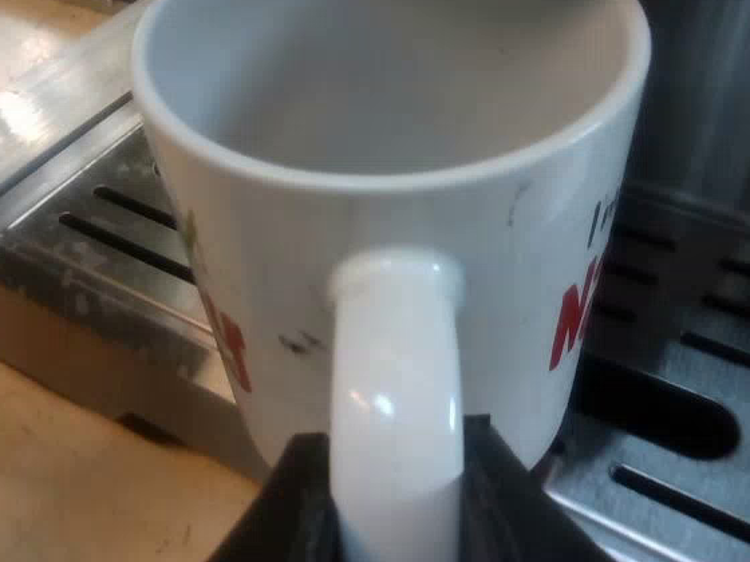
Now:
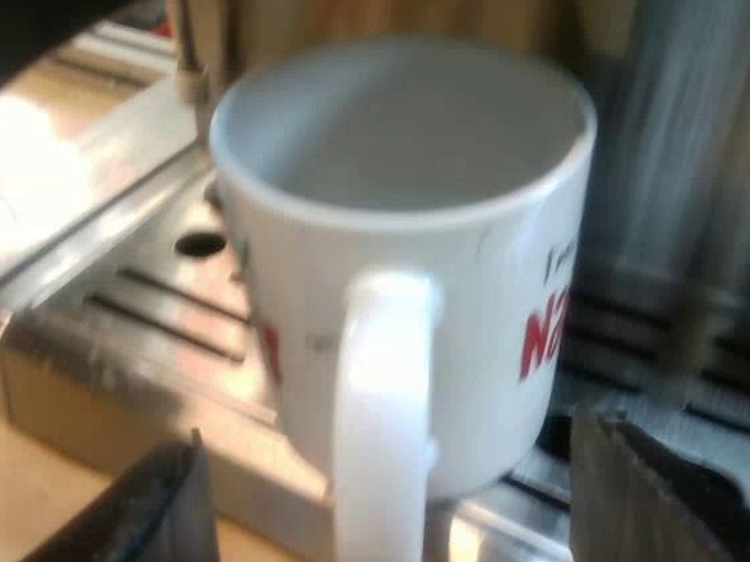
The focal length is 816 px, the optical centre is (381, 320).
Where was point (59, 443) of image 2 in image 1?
[42, 374]
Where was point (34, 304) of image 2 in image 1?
[9, 229]
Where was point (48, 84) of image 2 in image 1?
[48, 3]
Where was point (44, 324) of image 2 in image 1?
[18, 250]
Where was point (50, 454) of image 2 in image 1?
[35, 385]
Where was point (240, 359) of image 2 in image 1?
hidden
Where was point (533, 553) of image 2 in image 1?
hidden
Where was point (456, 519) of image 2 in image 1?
hidden
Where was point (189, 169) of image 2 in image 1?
hidden
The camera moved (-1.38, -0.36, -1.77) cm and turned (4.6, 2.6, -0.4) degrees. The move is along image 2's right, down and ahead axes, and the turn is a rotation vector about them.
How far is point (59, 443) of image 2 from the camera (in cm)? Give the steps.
In image 1: (42, 374)
Lens distortion: small
With the camera's turn undone = (42, 374) rotated by (-4.6, -2.6, 0.4) degrees = (-6, 440)
Shift in x = -6 - 59 = -65 px
Pixels from centre = -6 - 381 = -387 px
Depth = (focal length × move right - pixels from centre × move ahead) / shift = (816 × (-1.38) - (-387) × (-1.77)) / (-65) = (-1126.08 - 684.99) / (-65) = -1811.07 / (-65) = 27.9 cm
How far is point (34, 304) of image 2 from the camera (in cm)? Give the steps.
In image 1: (9, 229)
Lens distortion: small
With the camera's turn undone = (9, 229) rotated by (-4.6, -2.6, 0.4) degrees = (-34, 291)
Shift in x = -34 - 34 = -68 px
Pixels from centre = -34 - 381 = -415 px
Depth = (focal length × move right - pixels from centre × move ahead) / shift = (816 × (-1.38) - (-415) × (-1.77)) / (-68) = (-1126.08 - 734.55) / (-68) = -1860.63 / (-68) = 27.4 cm
